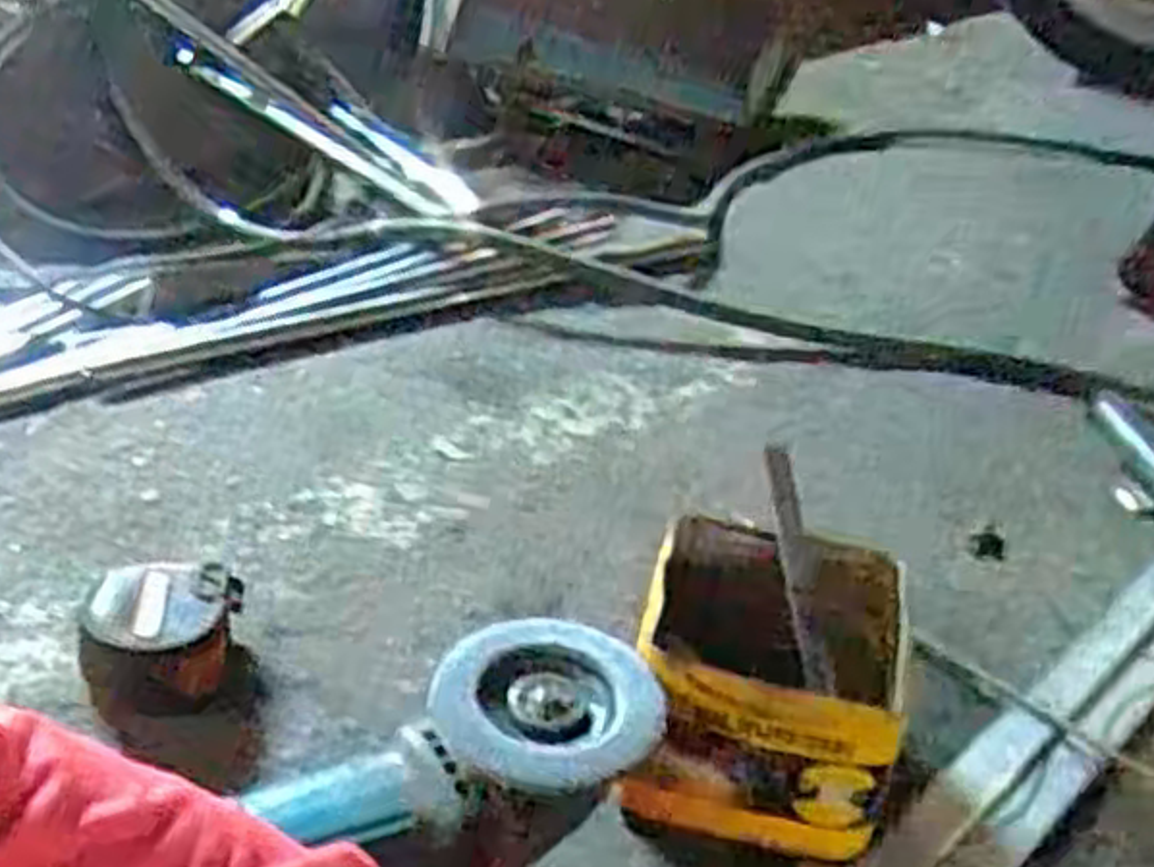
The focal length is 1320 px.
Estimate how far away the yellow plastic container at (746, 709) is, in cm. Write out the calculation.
Endpoints: (807, 532), (752, 848)
Real size ≈ 14.7 cm
Size in the image = √((807 − 752)² + (848 − 532)²) = 321 px
Distance from the camera = focal length × real size / size in the image = 1320 × 14.7 / 321 = 60.4 cm
